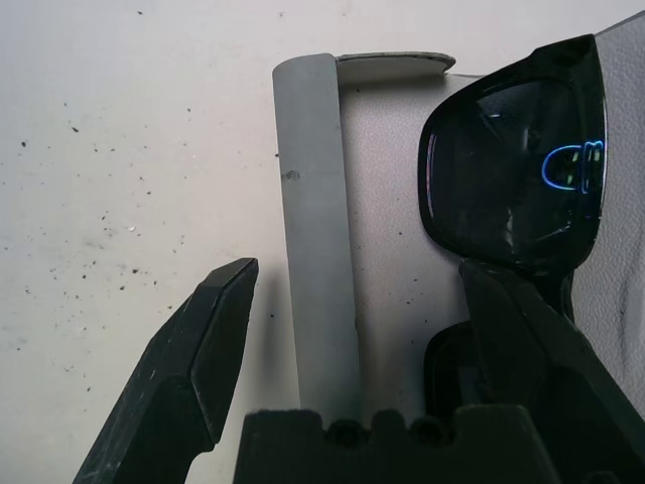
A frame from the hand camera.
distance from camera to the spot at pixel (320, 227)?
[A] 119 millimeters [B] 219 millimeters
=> [A]
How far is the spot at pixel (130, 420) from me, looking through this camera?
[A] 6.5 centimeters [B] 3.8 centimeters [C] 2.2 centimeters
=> [A]
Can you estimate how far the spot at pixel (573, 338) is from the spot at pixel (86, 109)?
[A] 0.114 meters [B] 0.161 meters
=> [B]
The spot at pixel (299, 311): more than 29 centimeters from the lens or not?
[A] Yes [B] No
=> [B]
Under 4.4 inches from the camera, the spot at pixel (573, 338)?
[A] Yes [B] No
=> [A]
